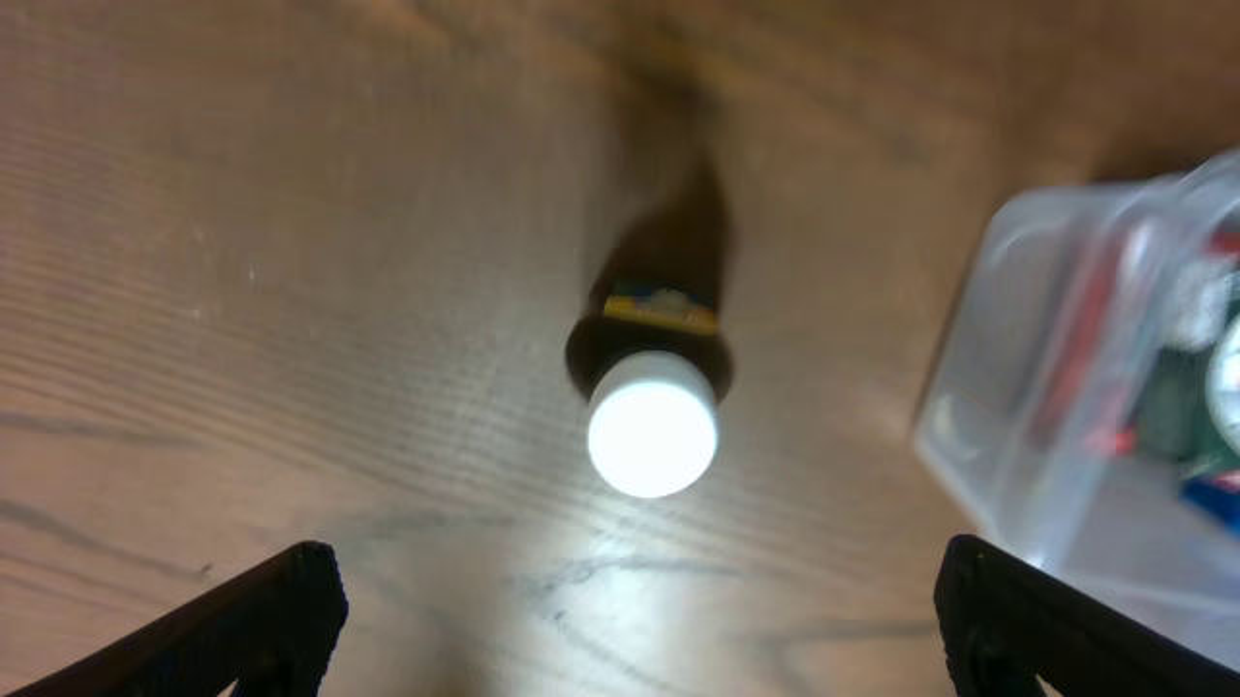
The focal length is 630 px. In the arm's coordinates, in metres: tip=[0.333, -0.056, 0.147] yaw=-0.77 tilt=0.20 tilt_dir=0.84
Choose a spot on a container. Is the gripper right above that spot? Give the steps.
Container: pixel (1066, 316)
Going straight down, the gripper lands at: (623, 437)
Gap right in the image ≈ 0.173 m
Gap up in the image ≈ 0.010 m
Image right, in the arm's axes = (cos(yaw), sin(yaw)) = (cos(-0.77), sin(-0.77)) = (0.718, -0.696)
Image up, in the arm's axes = (-sin(yaw), cos(yaw)) = (0.696, 0.718)
Move = gap right × image right + gap up × image up = 0.173 × (0.718, -0.696) + 0.010 × (0.696, 0.718) = (0.131, -0.113) m
Goal = tip + move = (0.333, -0.056) + (0.131, -0.113) = (0.464, -0.169) m
Distance to move = √(0.131² + (-0.113)²) = 0.173 m
Lined up (within 0.02 m)? 0.173 ≥ 0.02, so no
